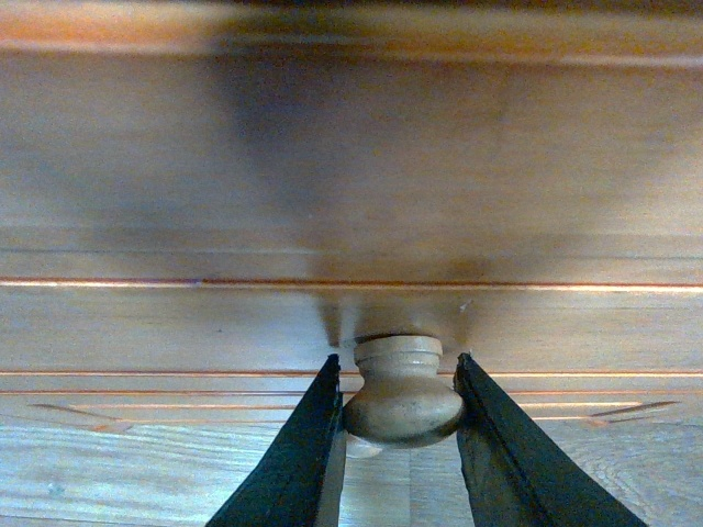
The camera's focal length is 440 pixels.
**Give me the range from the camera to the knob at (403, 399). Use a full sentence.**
The knob at (403, 399) lies at roughly 8.0cm from the camera.

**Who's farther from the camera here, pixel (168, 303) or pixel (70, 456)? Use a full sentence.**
Between pixel (168, 303) and pixel (70, 456), the object deeper in the scene is pixel (70, 456).

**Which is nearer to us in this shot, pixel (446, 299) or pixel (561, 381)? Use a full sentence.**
Pixel (446, 299) and pixel (561, 381) differ in depth, and the closer of them is pixel (446, 299).

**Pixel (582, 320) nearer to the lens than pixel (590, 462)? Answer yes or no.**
Yes.

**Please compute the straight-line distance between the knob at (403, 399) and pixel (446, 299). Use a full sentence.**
From the knob at (403, 399) to pixel (446, 299) it is 2.1cm.

